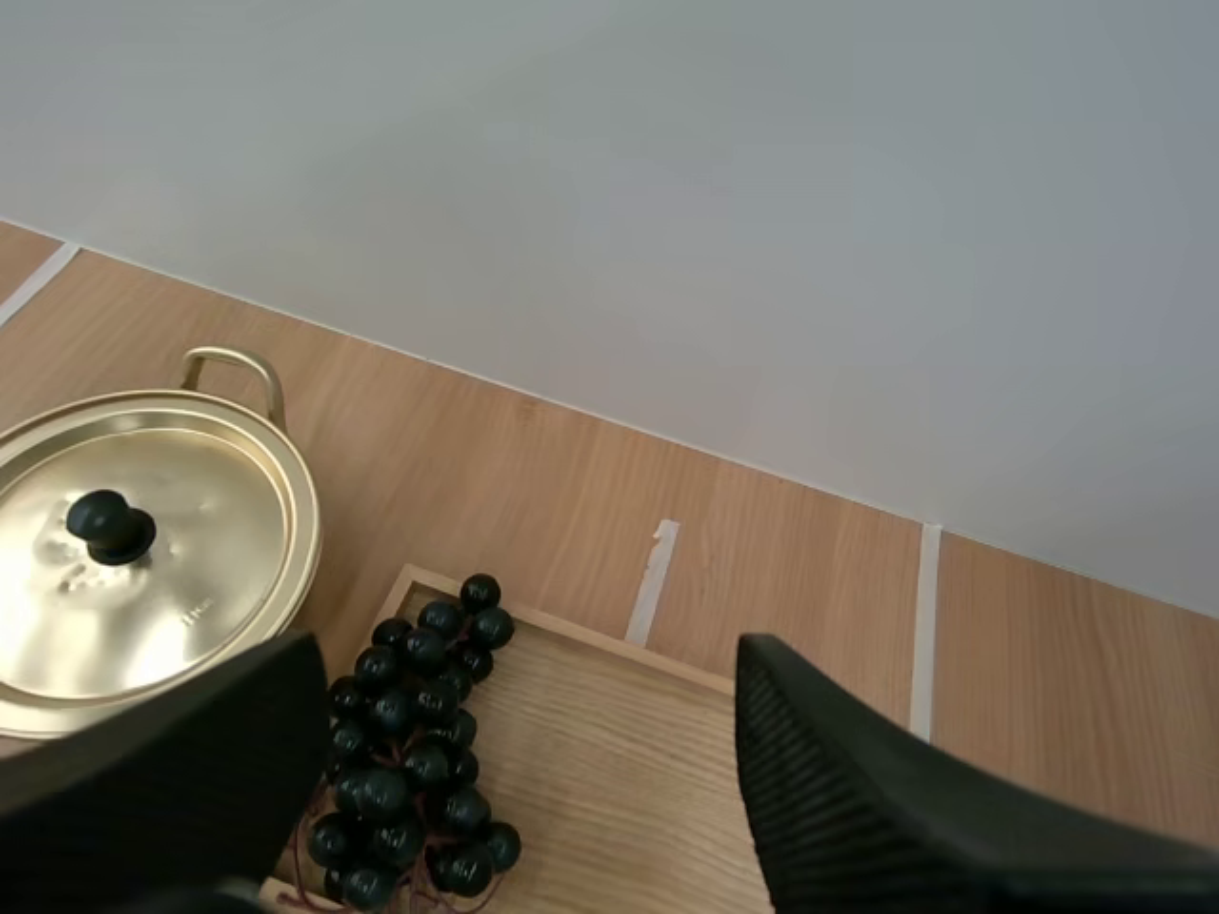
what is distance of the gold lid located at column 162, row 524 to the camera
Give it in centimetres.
33.2

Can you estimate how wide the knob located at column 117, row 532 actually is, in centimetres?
3.3

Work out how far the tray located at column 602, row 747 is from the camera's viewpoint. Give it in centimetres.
37.0

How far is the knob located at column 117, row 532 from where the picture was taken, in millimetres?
308

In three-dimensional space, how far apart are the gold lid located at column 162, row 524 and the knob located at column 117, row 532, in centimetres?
2.4

